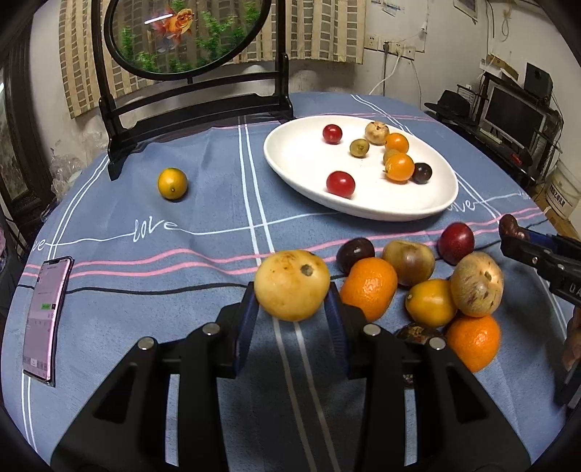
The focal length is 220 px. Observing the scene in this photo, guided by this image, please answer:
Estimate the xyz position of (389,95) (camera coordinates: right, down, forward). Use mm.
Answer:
(550, -747, 985)

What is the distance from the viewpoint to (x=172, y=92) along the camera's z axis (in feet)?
0.995

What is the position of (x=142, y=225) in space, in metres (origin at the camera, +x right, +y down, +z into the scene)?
(-0.156, -0.006, 0.200)

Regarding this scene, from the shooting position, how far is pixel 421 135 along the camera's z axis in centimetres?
35.7

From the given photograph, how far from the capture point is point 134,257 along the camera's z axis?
0.584 feet

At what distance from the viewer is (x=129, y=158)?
0.329m

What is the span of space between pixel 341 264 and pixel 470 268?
9.5 centimetres

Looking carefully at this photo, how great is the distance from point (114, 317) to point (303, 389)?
0.160m

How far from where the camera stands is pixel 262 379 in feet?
0.384

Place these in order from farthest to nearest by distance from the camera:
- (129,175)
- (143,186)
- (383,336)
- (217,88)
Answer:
(217,88)
(129,175)
(143,186)
(383,336)

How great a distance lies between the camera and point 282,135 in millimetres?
296

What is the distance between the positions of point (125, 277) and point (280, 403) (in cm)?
17.0

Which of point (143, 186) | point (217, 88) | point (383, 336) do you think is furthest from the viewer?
point (217, 88)

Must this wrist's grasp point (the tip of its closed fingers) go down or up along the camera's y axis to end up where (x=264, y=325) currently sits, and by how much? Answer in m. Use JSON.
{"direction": "down", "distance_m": 0.030}

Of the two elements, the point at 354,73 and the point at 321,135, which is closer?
the point at 321,135

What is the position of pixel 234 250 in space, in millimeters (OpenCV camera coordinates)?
(-48, 17, 191)

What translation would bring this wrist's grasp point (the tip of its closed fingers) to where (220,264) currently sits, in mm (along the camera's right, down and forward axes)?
(-58, -7, 47)

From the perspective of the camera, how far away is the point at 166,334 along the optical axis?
0.435ft

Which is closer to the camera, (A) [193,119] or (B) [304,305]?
(B) [304,305]

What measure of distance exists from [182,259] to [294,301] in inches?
4.60

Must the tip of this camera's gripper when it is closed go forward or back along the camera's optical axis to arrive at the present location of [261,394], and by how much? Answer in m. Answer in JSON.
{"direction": "back", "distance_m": 0.021}

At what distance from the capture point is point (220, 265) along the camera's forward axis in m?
0.177

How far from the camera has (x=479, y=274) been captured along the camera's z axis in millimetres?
94

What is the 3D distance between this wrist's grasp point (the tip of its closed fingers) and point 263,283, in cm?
3.6

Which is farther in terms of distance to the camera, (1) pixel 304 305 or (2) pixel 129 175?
(2) pixel 129 175

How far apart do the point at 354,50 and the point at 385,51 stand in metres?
0.286

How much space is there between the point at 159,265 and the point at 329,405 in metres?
0.172
